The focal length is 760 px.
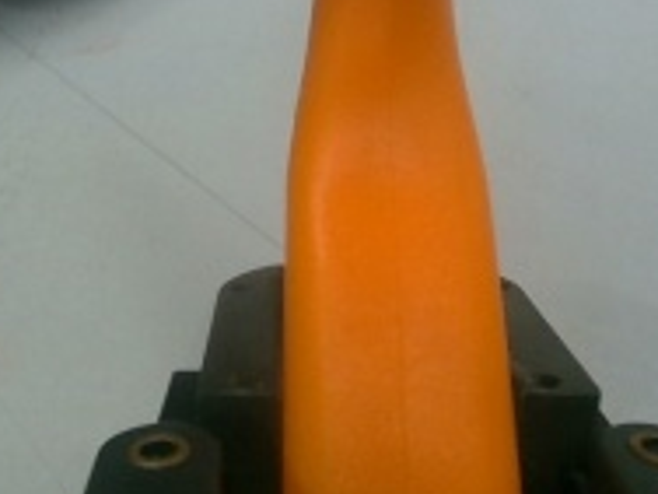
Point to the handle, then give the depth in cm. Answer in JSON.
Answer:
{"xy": [397, 355], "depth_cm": 7.6}

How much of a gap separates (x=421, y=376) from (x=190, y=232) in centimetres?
17.6

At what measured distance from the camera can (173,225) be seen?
245mm

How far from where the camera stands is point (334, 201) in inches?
3.32

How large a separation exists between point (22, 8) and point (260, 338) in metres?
0.309

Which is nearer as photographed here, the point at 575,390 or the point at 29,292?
the point at 575,390

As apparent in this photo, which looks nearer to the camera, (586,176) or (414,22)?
(414,22)

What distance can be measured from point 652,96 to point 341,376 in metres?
0.185

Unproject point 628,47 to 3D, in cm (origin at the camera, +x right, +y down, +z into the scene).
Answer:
(9.1, -6.1, 23.9)

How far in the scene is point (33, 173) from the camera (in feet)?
0.910

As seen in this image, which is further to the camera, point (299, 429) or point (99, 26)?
point (99, 26)

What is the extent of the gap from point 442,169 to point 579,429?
1.22 inches

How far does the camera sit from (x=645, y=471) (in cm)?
6.8

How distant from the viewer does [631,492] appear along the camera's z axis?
66 mm

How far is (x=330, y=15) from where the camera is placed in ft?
0.315

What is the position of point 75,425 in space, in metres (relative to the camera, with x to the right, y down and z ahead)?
(-0.072, 0.051, 0.211)

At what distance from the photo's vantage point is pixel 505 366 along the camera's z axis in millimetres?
79

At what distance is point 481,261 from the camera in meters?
0.083
